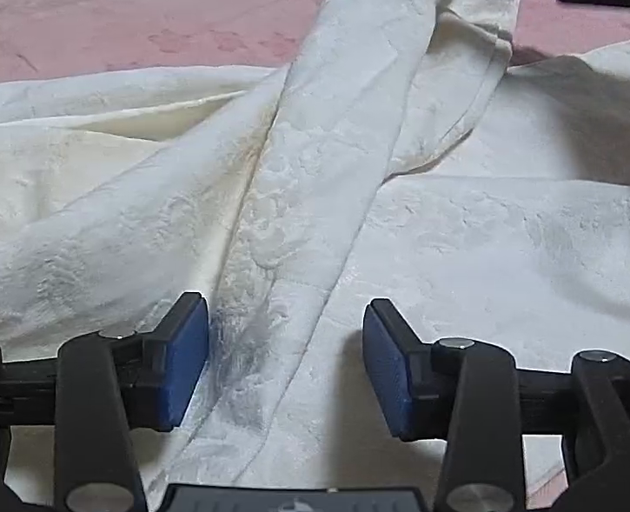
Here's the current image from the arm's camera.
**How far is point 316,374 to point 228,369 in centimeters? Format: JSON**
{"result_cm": 2.1}

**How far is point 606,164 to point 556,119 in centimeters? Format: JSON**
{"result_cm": 3.3}

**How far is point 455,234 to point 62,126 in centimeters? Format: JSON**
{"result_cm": 13.1}

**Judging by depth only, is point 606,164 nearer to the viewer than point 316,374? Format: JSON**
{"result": false}

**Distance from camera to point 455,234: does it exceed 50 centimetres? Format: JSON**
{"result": false}

